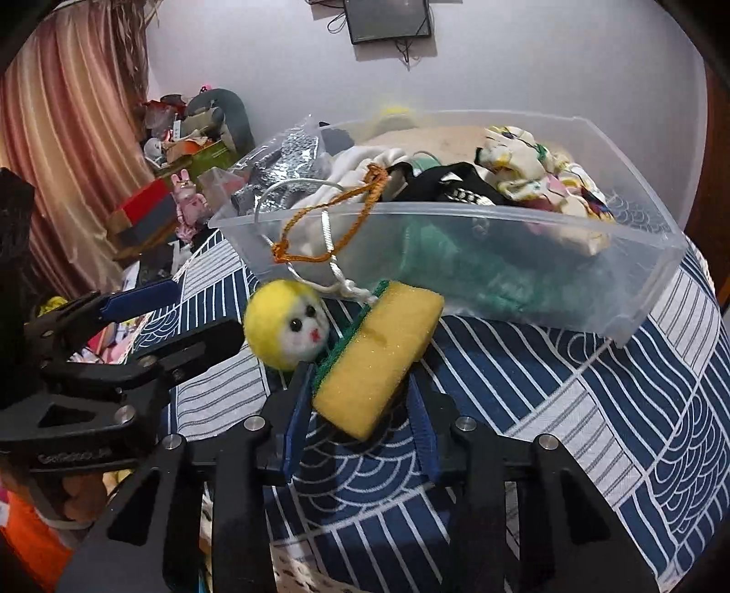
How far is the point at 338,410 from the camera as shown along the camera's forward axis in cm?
10.4

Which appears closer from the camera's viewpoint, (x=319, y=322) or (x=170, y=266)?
(x=319, y=322)

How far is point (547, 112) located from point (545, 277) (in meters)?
1.586

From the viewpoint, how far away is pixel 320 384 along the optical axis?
11.1cm

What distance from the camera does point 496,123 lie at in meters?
0.173

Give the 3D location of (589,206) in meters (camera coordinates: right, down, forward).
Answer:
(0.110, -0.046, 0.094)

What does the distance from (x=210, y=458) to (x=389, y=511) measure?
0.075m

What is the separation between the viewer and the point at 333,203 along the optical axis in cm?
11.6

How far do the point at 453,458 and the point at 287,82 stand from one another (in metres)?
1.774

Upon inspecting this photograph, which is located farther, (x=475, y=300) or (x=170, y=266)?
(x=170, y=266)

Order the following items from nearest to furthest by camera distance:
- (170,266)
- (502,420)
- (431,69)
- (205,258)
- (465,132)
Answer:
(502,420), (465,132), (205,258), (170,266), (431,69)

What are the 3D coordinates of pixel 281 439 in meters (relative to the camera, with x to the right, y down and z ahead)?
(-0.022, 0.039, 0.073)

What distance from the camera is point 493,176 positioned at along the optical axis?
0.118 m

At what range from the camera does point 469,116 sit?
17.9 centimetres

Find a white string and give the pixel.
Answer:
(338, 277)

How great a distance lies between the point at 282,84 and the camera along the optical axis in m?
1.214

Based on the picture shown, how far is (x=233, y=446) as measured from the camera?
0.066m

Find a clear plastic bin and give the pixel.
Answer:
[502, 254]

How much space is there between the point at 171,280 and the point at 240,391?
90mm
